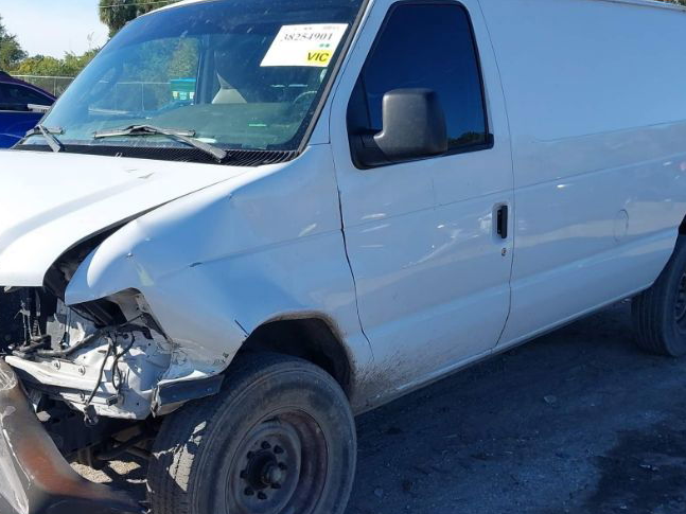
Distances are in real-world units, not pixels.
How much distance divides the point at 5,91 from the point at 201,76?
367 inches

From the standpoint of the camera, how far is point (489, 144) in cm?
411

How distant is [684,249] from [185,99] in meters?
3.81

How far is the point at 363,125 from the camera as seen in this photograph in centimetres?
351

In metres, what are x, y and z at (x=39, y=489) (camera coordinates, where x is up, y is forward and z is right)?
(-0.71, 2.63, -0.93)

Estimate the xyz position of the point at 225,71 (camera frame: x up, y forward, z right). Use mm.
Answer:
(825, 3826, -525)

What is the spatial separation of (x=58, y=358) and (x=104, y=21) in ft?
208

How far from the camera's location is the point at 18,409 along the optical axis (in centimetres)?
276

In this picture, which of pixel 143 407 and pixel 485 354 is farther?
pixel 485 354

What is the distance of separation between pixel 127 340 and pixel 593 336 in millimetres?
4751

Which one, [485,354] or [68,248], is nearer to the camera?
[68,248]

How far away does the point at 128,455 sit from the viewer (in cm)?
383

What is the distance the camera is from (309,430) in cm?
341

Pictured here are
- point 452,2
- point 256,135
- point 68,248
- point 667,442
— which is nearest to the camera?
point 68,248

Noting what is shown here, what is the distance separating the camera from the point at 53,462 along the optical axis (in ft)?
8.90

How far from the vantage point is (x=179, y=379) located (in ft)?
9.09

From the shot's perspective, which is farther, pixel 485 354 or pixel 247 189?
pixel 485 354

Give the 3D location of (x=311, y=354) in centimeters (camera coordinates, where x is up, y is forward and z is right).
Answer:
(-41, 362, -13)

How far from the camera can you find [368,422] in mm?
4998

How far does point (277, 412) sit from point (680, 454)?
2.58 meters

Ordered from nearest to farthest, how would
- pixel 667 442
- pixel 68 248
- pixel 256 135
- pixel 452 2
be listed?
pixel 68 248, pixel 256 135, pixel 452 2, pixel 667 442

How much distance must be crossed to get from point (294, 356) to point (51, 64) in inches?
1813

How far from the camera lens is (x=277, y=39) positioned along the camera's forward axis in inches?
146
